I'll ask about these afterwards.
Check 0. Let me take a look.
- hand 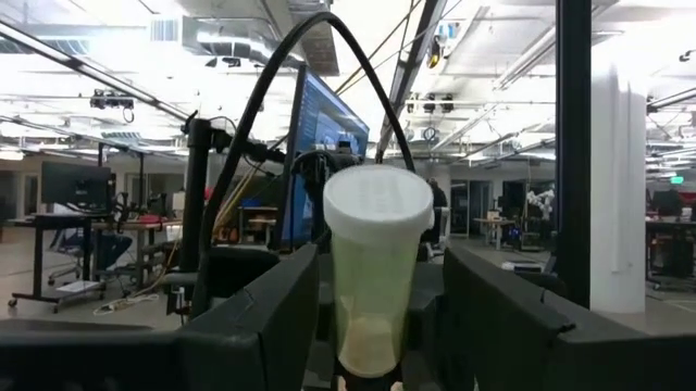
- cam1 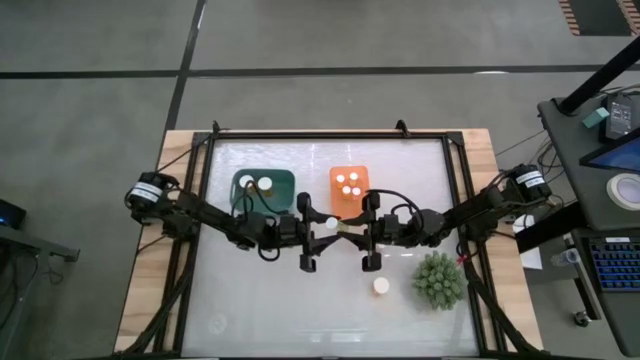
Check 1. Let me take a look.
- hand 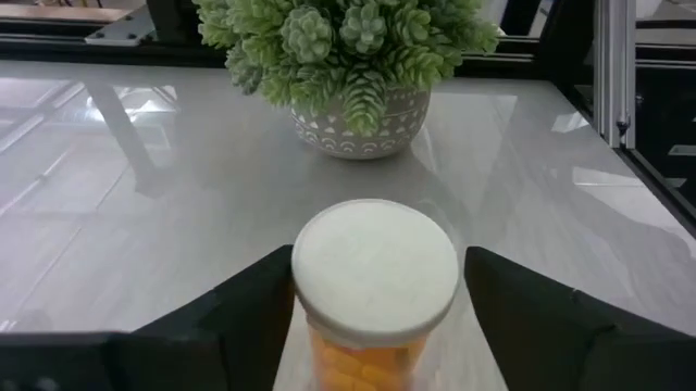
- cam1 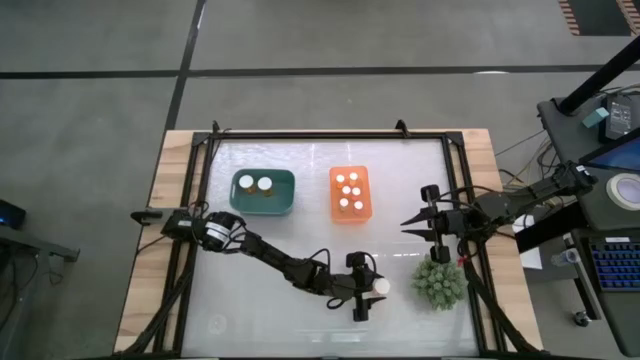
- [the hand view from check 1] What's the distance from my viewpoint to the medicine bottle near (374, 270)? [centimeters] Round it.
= 9
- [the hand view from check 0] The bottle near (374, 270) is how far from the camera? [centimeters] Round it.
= 9
